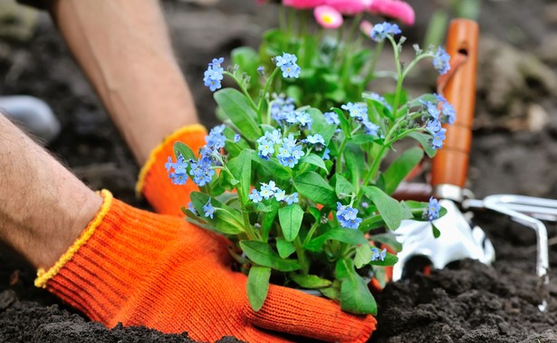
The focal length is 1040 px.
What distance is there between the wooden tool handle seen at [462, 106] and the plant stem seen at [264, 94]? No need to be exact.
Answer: 27 cm.
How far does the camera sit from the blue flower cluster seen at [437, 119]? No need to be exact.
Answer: 76 cm.
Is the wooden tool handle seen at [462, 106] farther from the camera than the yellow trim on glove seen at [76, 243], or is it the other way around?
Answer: The wooden tool handle.
